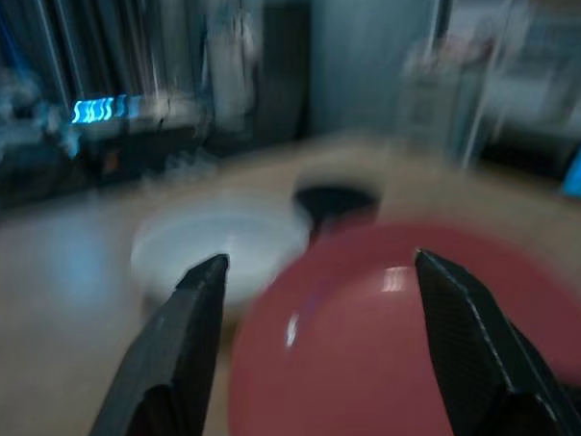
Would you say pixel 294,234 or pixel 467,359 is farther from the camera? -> Pixel 294,234 is the more distant one.
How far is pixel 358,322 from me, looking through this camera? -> Close to 25.3 cm.
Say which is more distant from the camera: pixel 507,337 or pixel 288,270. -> Pixel 288,270 lies farther out.
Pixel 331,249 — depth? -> 28.1 cm from the camera.
